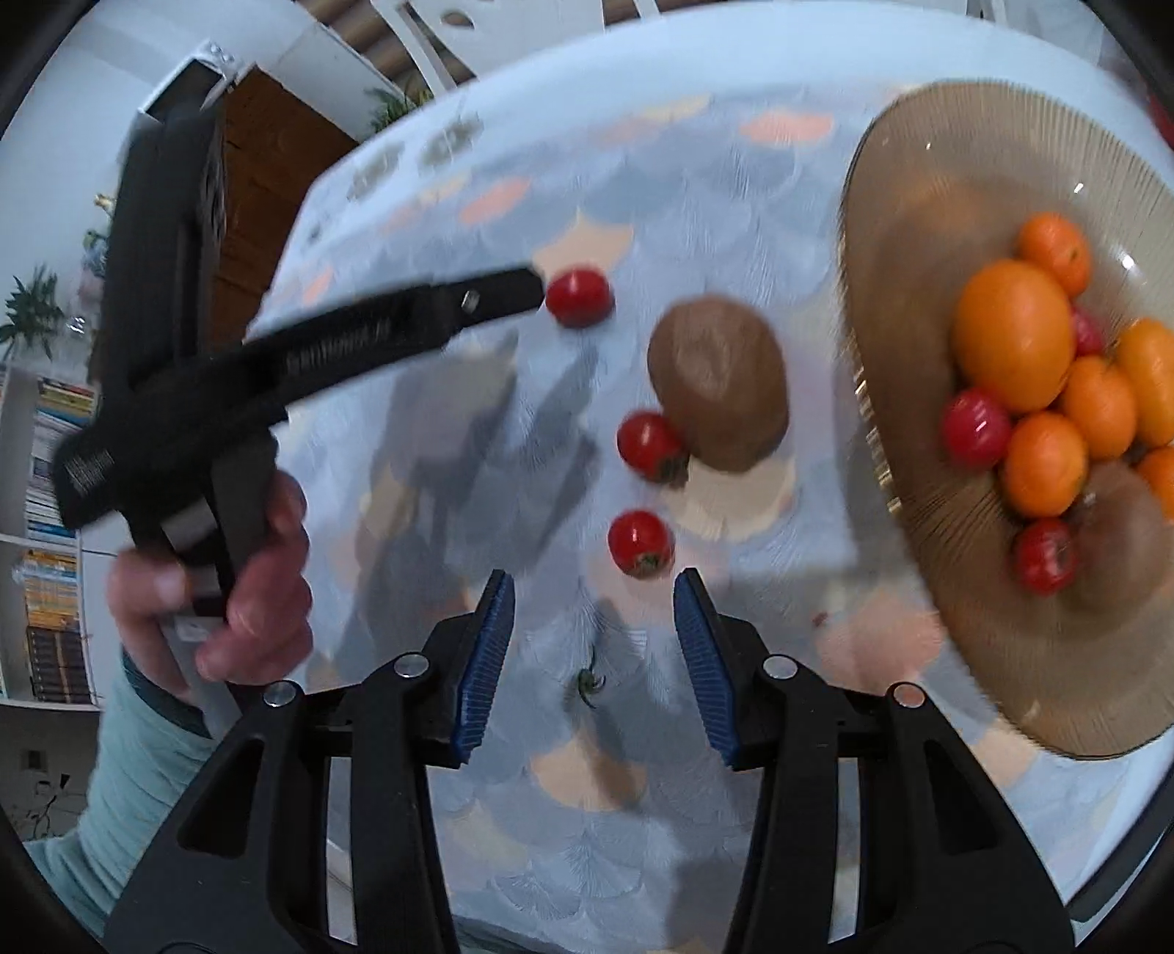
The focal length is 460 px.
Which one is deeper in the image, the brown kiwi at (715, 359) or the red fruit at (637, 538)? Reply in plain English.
Between the red fruit at (637, 538) and the brown kiwi at (715, 359), the greater distance from the camera belongs to the red fruit.
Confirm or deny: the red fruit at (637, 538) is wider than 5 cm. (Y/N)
N
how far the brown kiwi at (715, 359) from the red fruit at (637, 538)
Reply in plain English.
The distance separating the brown kiwi at (715, 359) and the red fruit at (637, 538) is roughly 7.0 cm.
